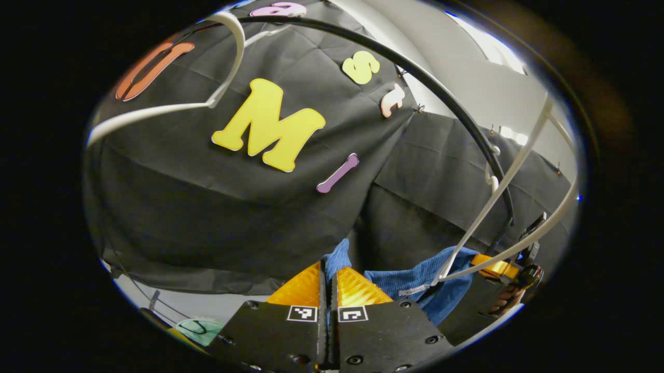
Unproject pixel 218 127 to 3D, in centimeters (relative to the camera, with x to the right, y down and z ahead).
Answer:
(-32.2, -20.8, 36.7)

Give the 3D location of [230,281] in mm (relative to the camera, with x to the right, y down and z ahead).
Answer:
(-562, 580, 679)

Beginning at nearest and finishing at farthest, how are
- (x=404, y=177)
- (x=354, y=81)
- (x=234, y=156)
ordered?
(x=234, y=156) < (x=354, y=81) < (x=404, y=177)

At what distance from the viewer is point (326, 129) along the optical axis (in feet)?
2.071

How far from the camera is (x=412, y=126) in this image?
96.2 centimetres

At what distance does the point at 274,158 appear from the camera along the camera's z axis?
0.552 m

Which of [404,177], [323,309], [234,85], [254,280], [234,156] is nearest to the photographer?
[323,309]

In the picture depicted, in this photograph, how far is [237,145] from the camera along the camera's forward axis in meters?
0.436

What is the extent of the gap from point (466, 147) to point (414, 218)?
0.569 meters

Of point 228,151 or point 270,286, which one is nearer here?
point 228,151

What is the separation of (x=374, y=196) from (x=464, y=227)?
56.3 cm

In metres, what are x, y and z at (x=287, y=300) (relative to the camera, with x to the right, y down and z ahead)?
(-0.025, 0.072, 0.075)

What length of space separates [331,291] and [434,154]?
1.011 metres

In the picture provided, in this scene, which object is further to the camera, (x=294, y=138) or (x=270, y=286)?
(x=270, y=286)

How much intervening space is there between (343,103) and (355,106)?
75mm

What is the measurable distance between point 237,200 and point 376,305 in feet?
1.957

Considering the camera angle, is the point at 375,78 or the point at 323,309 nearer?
the point at 323,309

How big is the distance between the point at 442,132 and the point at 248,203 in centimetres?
112.9

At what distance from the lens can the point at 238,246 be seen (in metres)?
0.645

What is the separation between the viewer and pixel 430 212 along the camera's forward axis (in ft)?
2.589

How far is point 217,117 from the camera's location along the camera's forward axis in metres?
0.348

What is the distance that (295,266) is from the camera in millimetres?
811

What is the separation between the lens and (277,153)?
54.8 centimetres
